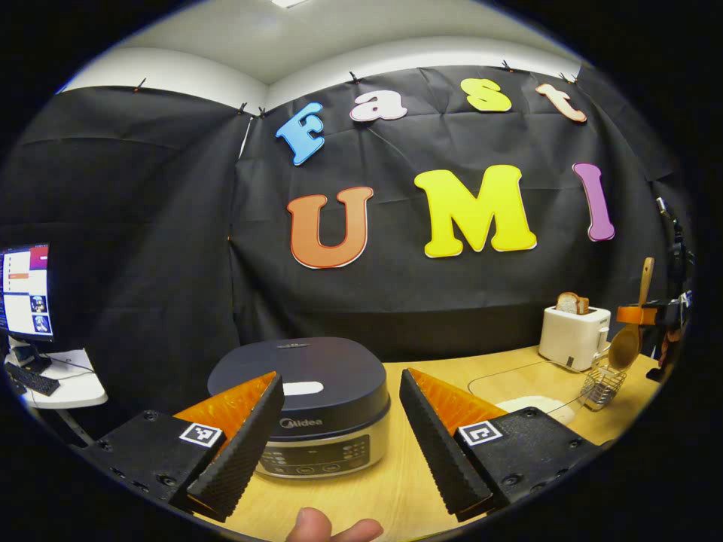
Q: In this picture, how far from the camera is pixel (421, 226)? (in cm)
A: 66.4 centimeters
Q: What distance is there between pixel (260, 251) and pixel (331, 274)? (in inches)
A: 12.1 inches
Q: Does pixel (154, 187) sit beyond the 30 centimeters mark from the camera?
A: Yes
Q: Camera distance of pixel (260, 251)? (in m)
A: 0.826 meters
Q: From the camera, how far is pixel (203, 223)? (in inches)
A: 30.0 inches
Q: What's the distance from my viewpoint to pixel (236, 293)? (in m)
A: 0.849 meters
